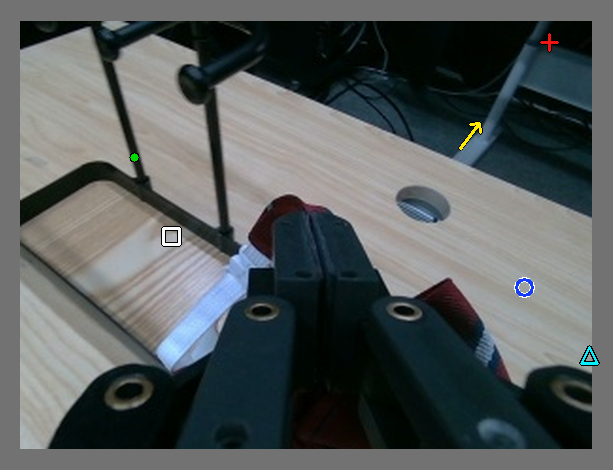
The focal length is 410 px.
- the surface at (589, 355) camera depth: 30.0 cm.
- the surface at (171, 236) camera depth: 31.7 cm.
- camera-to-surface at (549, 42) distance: 138.4 cm.
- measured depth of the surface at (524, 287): 33.5 cm.
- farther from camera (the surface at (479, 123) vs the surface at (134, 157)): The surface at (479, 123).
